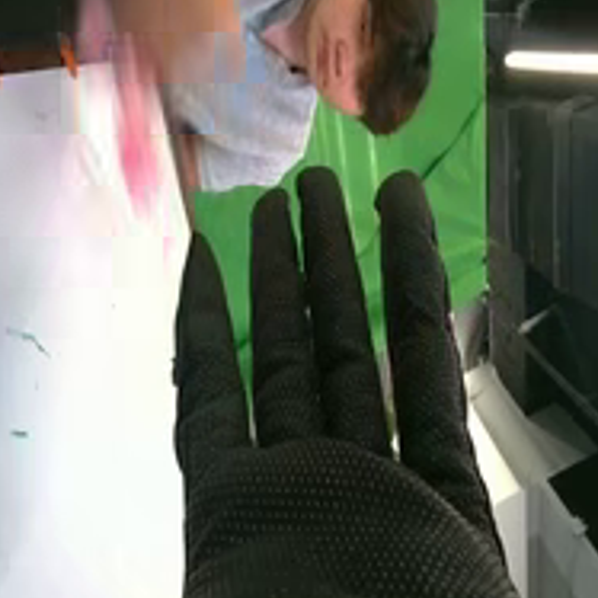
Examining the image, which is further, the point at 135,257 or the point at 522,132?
the point at 522,132

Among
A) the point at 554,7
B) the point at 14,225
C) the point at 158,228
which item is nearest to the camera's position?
the point at 14,225

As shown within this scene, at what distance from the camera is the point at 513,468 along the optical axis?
8.153ft

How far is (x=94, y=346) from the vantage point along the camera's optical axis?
0.755 feet

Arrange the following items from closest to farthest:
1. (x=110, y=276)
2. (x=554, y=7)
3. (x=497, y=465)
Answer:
(x=110, y=276) → (x=554, y=7) → (x=497, y=465)

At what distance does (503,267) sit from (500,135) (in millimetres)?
575

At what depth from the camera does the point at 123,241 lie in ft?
0.947

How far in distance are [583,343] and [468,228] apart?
46.90 inches

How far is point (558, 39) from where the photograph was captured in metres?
1.843

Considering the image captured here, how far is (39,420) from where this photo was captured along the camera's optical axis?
0.586ft

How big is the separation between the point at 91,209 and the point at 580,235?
2.225m

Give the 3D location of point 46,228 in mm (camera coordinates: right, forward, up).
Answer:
(-137, 203, 22)

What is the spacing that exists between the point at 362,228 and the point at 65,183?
4.532 feet

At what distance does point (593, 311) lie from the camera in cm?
195.5

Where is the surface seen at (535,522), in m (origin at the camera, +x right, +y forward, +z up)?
(1.682, 2.472, -0.896)

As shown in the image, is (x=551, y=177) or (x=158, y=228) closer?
(x=158, y=228)

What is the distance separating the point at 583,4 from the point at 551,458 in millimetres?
1655

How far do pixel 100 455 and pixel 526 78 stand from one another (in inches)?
93.16

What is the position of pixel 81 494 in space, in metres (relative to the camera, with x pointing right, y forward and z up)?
(-0.115, 0.199, -0.058)

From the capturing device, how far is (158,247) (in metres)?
0.357

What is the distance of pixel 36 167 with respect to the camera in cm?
20.4

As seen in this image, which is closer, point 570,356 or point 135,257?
point 135,257

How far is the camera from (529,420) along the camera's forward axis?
2616 mm
